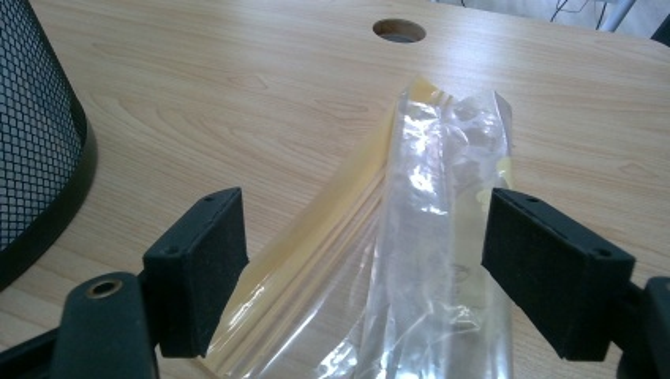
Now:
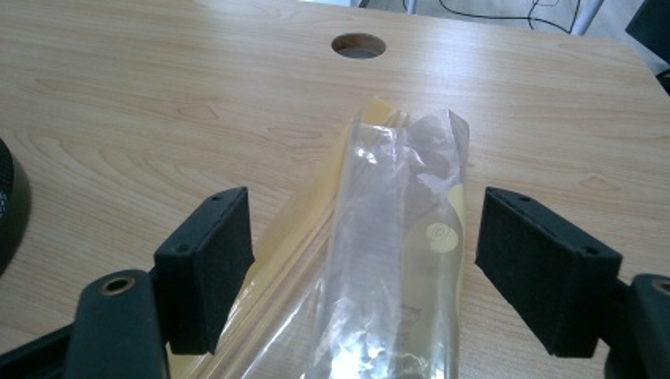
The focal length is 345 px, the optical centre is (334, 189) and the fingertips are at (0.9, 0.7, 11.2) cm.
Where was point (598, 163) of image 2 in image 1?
[636, 152]
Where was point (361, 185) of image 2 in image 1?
[408, 156]
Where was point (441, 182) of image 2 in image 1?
[487, 158]
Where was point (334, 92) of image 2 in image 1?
[377, 71]
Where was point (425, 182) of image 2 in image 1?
[471, 158]
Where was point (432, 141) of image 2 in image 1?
[477, 120]
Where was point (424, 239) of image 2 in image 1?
[474, 203]
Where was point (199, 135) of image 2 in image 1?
[251, 102]
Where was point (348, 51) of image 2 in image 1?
[386, 36]
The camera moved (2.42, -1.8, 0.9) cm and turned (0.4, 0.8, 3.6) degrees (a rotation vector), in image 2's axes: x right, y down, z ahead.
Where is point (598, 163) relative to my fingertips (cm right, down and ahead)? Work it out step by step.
Match in image 1: (636, 152)
Lens distortion: small
Without the rotation = (636, 152) rotated by (-0.4, -0.8, -3.6) degrees = (625, 136)
Parallax in x = 625 - 598 = 27 px
Pixels from centre = 625 - 334 = 291 px
Depth = (focal length · move right - pixels from centre · move ahead) / parallax = (345 · 2.42 - 291 · 0.9) / 27 = (834.9 - 261.9) / 27 = 573 / 27 = 21.2 cm
Right of the camera ≈ 16.4 cm
Down from the camera ≈ -1.6 cm
Offset = (right, down, depth) - fingertips = (16.4, -1.6, 21.2) - (0.9, 0.7, 11.2) = (15.5, -2.3, 10.0) cm
Would closing now pinch that exact spot? no
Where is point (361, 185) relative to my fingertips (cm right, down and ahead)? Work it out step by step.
Match in image 1: (408, 156)
Lens distortion: small
Without the rotation = (408, 156) rotated by (-0.4, -0.8, -3.6) degrees = (401, 154)
Parallax in x = 401 - 361 = 40 px
Pixels from centre = 401 - 334 = 67 px
Depth = (focal length · move right - pixels from centre · move ahead) / parallax = (345 · 2.42 - 67 · 0.9) / 40 = (834.9 - 60.3) / 40 = 774.6 / 40 = 19.4 cm
Right of the camera = (x - centre x) · depth / focal length = (361 - 334) · 19.4 / 345 = 1.5 cm
Down from the camera = (y - centre y) · depth / focal length = (185 - 189) · 19.4 / 345 = -0.2 cm
Offset = (right, down, depth) - fingertips = (1.5, -0.2, 19.4) - (0.9, 0.7, 11.2) = (0.6, -0.9, 8.2) cm
Would closing now pinch that exact spot? no
